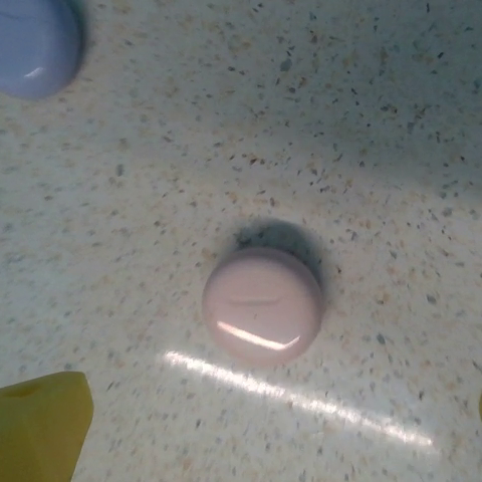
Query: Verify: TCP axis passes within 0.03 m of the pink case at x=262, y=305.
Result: Yes
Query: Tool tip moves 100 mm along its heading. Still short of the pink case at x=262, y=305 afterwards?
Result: No
